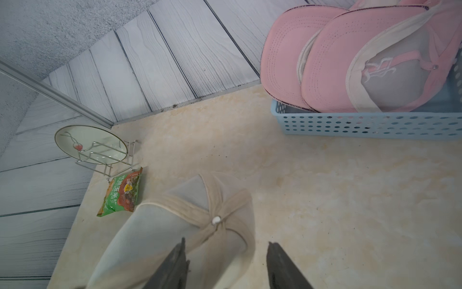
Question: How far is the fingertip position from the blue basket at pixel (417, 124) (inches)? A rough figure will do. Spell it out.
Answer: thirteen inches

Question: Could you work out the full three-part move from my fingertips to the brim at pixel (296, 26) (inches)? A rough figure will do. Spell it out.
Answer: right: five inches, up: six inches, forward: twelve inches

